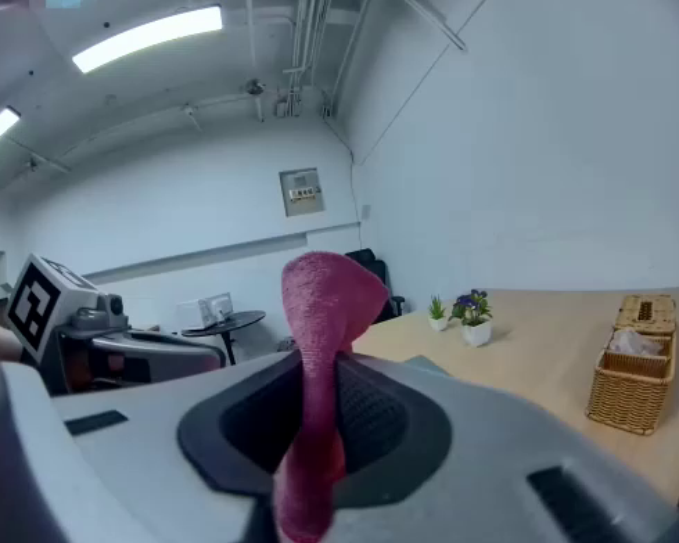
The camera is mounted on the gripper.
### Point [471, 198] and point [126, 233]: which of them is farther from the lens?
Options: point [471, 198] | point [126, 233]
point [126, 233]

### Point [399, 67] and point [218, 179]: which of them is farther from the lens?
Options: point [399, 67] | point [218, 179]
point [218, 179]

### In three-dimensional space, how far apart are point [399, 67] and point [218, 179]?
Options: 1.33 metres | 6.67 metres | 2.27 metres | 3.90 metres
2.27 metres

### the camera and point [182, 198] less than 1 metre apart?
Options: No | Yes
No

